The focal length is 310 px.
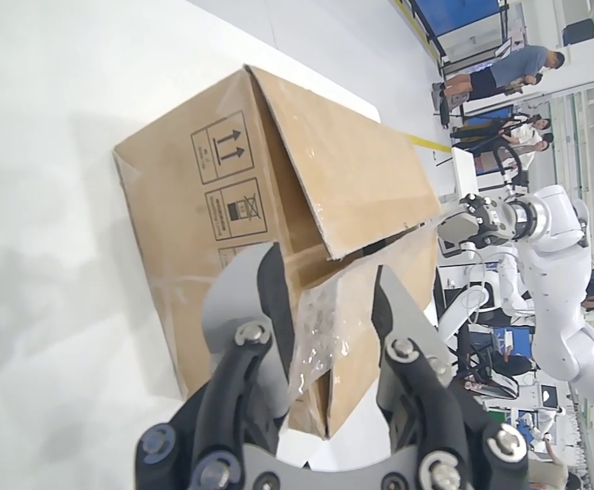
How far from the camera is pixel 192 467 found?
62 mm

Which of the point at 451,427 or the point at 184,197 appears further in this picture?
the point at 184,197

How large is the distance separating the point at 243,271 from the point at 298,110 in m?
0.130

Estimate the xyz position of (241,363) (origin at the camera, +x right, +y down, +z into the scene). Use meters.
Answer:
(-0.015, 0.032, 0.082)

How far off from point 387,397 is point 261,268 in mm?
61

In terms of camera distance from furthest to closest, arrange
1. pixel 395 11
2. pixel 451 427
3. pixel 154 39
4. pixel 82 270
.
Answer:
pixel 395 11 > pixel 154 39 > pixel 82 270 > pixel 451 427

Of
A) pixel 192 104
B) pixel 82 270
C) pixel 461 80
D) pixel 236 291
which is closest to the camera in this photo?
pixel 236 291

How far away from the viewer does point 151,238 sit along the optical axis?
0.867 ft

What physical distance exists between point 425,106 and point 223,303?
14.352ft

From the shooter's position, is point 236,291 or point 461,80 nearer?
point 236,291

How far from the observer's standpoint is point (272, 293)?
11.4 centimetres

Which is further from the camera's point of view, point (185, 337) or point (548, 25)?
point (548, 25)

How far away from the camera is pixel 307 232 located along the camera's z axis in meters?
0.201

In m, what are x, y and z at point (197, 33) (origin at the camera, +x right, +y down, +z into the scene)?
(-0.110, -0.233, 0.361)

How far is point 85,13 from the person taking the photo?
27.1cm

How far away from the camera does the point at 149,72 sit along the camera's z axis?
31.0 centimetres

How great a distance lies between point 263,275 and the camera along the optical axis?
0.371 feet

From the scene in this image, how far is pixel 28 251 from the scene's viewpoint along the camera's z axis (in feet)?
0.730

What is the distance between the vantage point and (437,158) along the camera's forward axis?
3.995 m

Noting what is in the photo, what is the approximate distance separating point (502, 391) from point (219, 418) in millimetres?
3247

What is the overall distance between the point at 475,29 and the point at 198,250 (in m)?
5.422

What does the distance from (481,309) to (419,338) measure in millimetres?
2226

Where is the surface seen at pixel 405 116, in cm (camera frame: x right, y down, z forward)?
(109.1, -131.0, 309.4)
